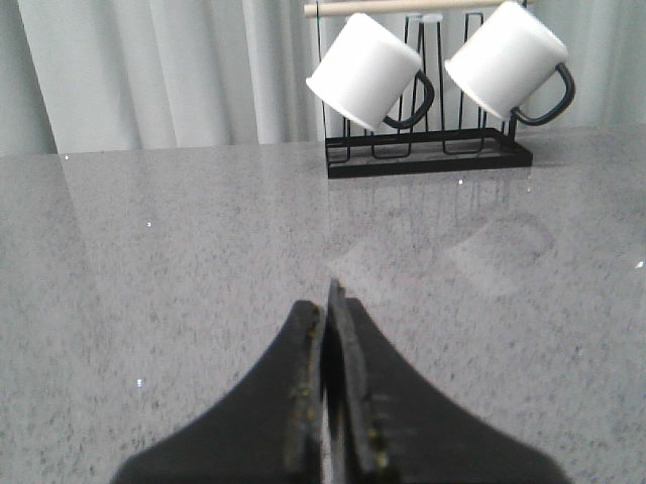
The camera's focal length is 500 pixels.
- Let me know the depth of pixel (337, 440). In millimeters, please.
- ~90 mm
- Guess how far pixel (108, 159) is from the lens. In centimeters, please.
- ~67.8 cm
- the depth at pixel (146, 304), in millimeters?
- ~339 mm
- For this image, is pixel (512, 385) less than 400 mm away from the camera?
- yes
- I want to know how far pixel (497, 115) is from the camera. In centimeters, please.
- ~51.9 cm
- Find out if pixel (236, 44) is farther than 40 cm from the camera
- yes
